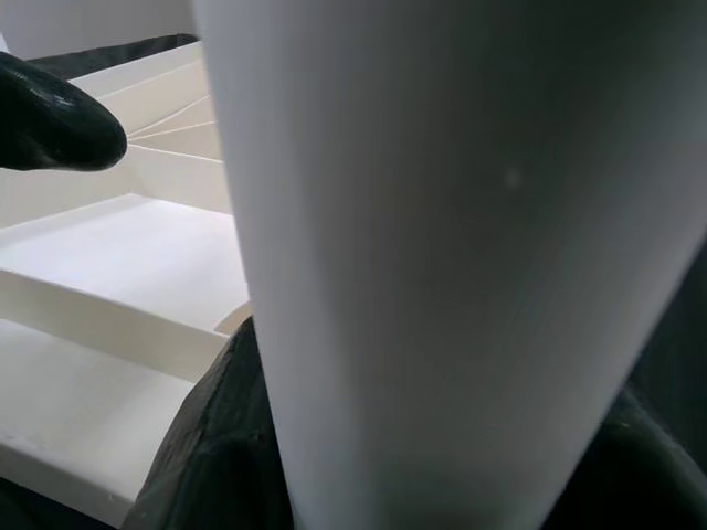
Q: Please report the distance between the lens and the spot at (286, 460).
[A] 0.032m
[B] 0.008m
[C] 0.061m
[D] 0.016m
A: C
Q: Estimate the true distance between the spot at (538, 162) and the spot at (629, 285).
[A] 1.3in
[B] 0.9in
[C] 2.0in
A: B
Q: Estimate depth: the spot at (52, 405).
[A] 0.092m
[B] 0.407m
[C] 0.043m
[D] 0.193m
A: D
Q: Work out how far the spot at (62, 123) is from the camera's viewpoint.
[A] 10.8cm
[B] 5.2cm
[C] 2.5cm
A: A
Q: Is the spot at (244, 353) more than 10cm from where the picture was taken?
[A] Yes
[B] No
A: B
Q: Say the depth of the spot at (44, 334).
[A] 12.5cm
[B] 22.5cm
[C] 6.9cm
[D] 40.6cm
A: B
